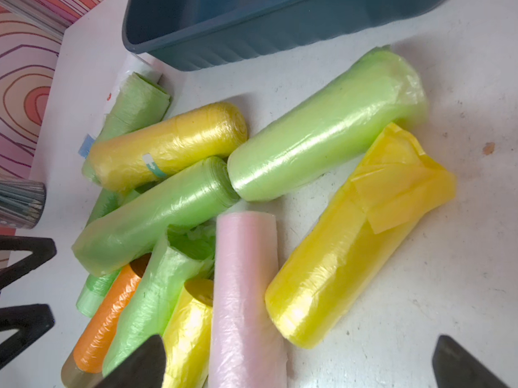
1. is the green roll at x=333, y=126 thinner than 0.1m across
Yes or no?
Yes
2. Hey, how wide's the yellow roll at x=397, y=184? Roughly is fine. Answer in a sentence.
Measured across, the yellow roll at x=397, y=184 comes to 0.05m.
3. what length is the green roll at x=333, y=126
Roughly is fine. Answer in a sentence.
End to end, the green roll at x=333, y=126 spans about 0.15m.
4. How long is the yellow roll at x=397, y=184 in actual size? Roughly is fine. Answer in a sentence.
At its longest, the yellow roll at x=397, y=184 measures roughly 0.14m.
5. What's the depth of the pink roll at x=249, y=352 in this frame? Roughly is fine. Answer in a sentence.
The pink roll at x=249, y=352 is at a depth of 0.20m.
